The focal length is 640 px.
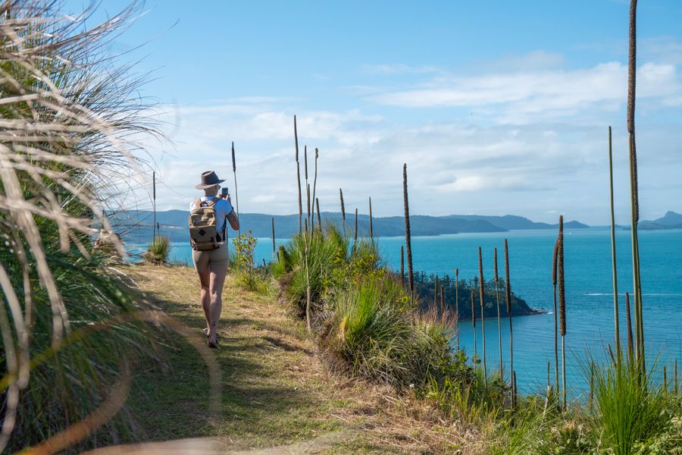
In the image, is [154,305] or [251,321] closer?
[154,305]

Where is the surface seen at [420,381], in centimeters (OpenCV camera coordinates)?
(72, 140, 587)

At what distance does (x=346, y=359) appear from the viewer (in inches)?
240

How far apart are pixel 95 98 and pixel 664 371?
4.32m

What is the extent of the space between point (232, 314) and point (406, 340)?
322 centimetres

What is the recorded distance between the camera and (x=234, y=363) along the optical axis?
6.05 m

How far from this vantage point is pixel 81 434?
127 inches

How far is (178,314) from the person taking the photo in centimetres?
796

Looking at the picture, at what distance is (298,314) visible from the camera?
349 inches

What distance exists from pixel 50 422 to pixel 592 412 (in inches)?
143

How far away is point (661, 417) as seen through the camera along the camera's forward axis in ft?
14.3

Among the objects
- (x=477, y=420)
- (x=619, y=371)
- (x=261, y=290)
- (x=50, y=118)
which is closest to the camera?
(x=50, y=118)

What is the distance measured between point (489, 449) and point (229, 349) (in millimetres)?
2952

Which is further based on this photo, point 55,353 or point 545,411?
point 545,411

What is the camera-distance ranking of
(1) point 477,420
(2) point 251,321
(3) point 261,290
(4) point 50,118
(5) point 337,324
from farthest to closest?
(3) point 261,290, (2) point 251,321, (5) point 337,324, (1) point 477,420, (4) point 50,118

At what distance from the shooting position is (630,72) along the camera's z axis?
15.8ft

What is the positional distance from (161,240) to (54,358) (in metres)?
12.3

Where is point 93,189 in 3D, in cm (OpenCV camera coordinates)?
(-131, -20, 341)

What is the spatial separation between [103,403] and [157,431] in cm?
97

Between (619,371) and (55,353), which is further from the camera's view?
(619,371)

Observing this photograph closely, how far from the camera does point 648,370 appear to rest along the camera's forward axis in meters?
4.70

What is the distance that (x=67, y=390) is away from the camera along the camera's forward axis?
9.86 feet

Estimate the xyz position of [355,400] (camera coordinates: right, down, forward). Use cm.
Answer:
(12, 145, 541)
